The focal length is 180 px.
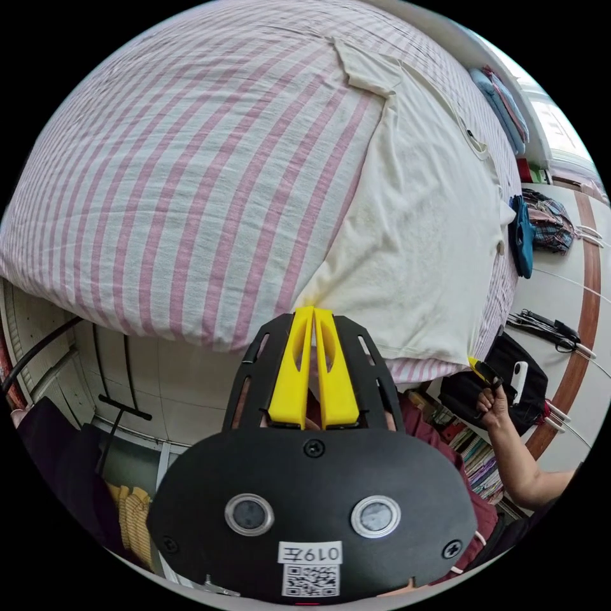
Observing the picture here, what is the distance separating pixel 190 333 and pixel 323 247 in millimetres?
182

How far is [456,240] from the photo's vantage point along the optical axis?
0.271 metres

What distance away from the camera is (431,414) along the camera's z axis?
1.459m

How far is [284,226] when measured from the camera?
177 millimetres

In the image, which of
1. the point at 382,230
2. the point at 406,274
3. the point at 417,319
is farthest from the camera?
the point at 417,319

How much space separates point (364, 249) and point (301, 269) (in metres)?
0.078

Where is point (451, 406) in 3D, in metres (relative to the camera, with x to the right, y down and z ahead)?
(1.217, 0.826, 1.087)

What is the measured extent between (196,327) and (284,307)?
102 mm

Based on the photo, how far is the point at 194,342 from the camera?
0.632ft

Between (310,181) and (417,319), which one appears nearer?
(310,181)

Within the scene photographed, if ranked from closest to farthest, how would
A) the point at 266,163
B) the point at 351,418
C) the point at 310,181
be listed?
1. the point at 351,418
2. the point at 266,163
3. the point at 310,181

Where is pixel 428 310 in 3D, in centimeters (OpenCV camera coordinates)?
(21.8, 0.2, 28.1)

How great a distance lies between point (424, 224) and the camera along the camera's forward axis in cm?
22.9

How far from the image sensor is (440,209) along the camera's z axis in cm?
23.3

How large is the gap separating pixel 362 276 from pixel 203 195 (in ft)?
0.655

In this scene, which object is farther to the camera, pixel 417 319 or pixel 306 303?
pixel 417 319

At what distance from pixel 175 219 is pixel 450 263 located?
0.433 metres

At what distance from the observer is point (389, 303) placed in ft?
0.787

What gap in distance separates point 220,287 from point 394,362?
30.3 cm

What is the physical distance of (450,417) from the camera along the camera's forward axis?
1332mm

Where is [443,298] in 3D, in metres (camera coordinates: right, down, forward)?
(0.266, -0.021, 0.293)

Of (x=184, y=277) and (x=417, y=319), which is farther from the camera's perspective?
(x=417, y=319)

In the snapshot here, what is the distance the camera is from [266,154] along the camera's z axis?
147 millimetres
